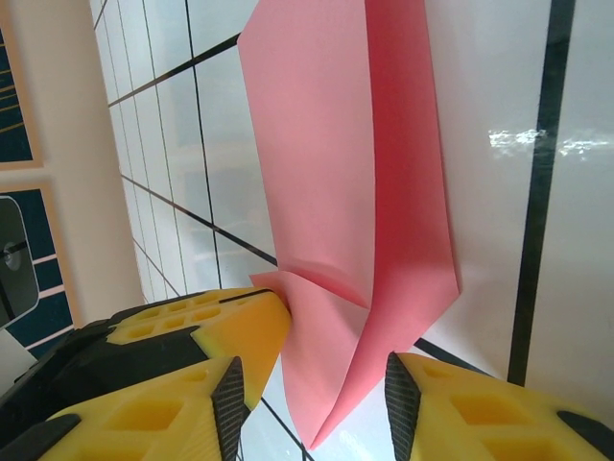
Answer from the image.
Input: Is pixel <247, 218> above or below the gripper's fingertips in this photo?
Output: Above.
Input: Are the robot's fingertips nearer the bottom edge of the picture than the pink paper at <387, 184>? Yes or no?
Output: Yes.
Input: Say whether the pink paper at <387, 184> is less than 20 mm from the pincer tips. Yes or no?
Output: No.
